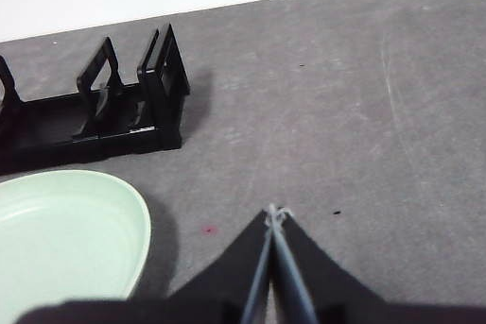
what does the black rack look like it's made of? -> probably black plastic
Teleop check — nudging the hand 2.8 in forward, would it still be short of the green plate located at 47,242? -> yes
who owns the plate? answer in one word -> unknown
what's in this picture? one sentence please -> a robot gripper points over a grey surface with a pale green plate and a black slotted rack on the left side.
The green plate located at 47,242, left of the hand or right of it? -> Looks like left.
